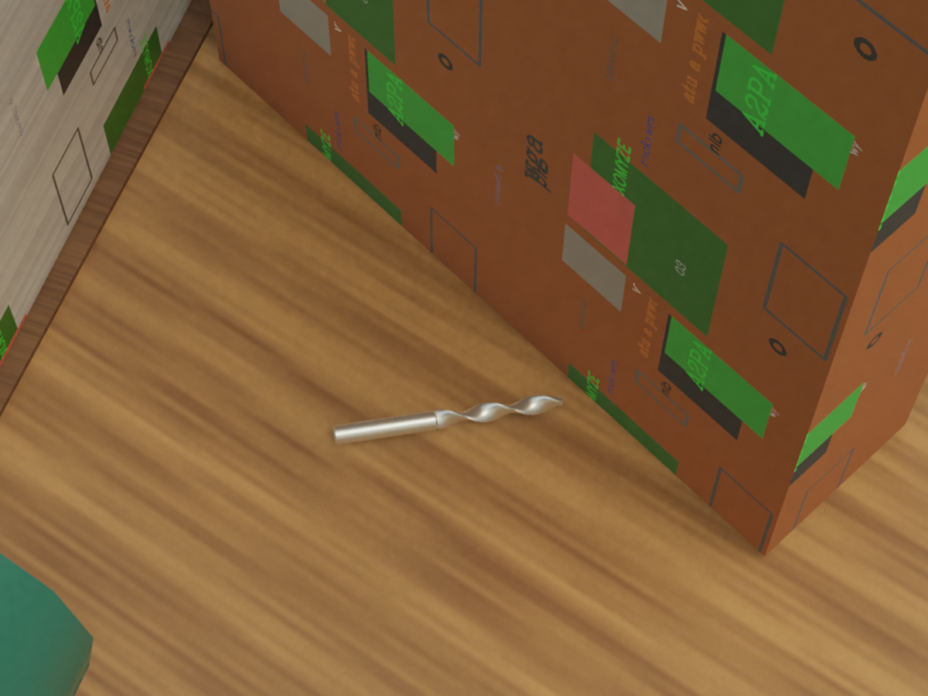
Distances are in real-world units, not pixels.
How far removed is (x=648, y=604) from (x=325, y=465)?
0.087 metres

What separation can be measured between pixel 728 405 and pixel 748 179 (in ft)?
0.272

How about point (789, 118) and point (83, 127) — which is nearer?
point (789, 118)

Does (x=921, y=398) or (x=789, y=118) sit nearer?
(x=789, y=118)

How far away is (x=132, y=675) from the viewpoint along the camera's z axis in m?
0.477

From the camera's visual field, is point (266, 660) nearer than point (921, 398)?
Yes

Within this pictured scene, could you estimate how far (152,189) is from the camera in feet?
1.785

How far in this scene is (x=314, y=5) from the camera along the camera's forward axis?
1.607 feet

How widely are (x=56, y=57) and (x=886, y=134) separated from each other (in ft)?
0.753

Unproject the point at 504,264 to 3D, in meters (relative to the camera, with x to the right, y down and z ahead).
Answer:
(0.010, -0.021, 0.501)

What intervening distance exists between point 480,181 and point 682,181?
0.280 ft

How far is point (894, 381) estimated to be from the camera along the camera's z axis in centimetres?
46.3

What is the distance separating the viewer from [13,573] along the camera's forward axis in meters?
0.259

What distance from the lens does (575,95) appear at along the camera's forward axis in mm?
417

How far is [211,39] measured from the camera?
1.865ft

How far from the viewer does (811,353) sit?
0.409 m

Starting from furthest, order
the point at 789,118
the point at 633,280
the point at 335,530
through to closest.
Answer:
1. the point at 335,530
2. the point at 633,280
3. the point at 789,118

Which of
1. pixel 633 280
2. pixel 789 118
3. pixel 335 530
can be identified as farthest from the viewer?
pixel 335 530

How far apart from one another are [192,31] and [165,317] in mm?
92

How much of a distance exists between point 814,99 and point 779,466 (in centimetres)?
12.5

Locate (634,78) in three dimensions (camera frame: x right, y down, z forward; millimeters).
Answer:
(33, -53, 394)

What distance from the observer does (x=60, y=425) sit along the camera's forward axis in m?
0.509

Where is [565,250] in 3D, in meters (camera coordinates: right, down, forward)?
(0.024, -0.023, 0.469)
